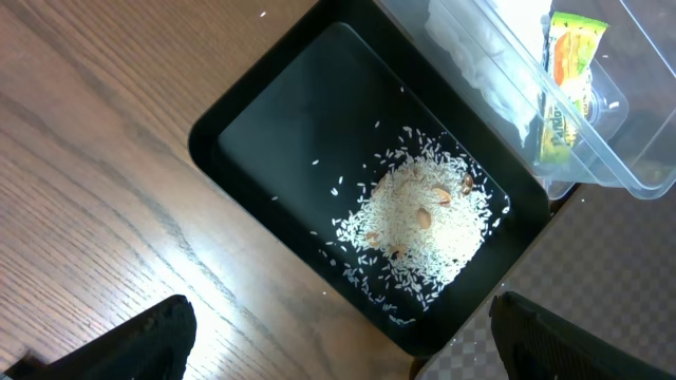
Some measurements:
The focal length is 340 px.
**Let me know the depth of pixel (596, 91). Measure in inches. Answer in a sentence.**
Along the camera's viewing axis, pixel (596, 91) is 13 inches out.

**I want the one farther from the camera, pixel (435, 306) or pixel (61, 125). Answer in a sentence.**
Between pixel (435, 306) and pixel (61, 125), the object deeper in the scene is pixel (435, 306).

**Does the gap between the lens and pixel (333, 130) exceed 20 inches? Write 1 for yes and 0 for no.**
0

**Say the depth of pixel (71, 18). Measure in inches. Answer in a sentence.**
Pixel (71, 18) has a depth from the camera of 10 inches.

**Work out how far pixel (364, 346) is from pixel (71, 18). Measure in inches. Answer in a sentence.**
Taking depth into account, pixel (364, 346) and pixel (71, 18) are 15 inches apart.

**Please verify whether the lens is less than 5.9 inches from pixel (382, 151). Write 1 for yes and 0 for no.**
0

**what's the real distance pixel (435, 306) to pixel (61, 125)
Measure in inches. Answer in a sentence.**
The 3D distance between pixel (435, 306) and pixel (61, 125) comes to 14 inches.

